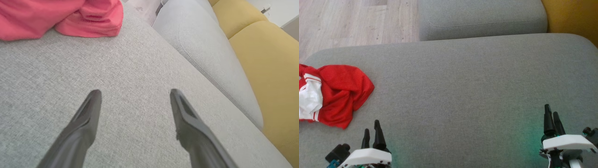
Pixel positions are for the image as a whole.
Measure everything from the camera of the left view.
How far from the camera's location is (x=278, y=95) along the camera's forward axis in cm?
87.7

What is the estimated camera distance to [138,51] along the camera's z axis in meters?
0.27

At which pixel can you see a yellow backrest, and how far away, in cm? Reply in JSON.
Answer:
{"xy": [292, 80], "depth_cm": 87.3}

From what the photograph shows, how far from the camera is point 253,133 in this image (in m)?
0.44

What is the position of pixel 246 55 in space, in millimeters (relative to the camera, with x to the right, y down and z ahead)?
(670, -200, 1266)

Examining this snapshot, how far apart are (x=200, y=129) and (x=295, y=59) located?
1155 mm

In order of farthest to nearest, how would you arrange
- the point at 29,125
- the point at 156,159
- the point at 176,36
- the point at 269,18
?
the point at 269,18 > the point at 176,36 > the point at 156,159 > the point at 29,125

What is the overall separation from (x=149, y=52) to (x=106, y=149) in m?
0.18

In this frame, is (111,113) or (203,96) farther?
(203,96)

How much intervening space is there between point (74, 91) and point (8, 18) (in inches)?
3.22

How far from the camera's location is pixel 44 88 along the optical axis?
0.14 m

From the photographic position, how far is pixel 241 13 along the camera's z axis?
5.770 feet

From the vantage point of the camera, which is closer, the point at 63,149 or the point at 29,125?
the point at 63,149

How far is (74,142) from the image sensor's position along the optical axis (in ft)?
0.23

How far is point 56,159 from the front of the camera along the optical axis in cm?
6.1

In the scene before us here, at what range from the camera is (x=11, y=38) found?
0.13m

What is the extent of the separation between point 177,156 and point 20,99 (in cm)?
16.4

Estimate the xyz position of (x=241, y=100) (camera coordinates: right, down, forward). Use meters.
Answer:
(0.347, 0.064, 0.694)
